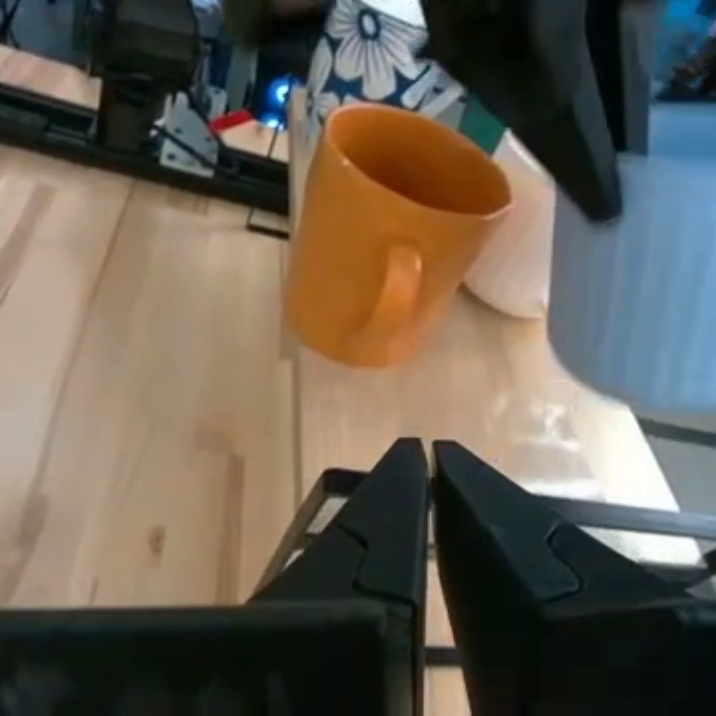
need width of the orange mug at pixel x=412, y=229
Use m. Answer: around 0.076 m
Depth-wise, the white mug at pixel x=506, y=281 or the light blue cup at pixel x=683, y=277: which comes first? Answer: the light blue cup
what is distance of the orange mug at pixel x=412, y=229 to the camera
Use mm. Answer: around 251 mm
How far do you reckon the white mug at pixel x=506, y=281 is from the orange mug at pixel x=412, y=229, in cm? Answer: around 13.0 cm
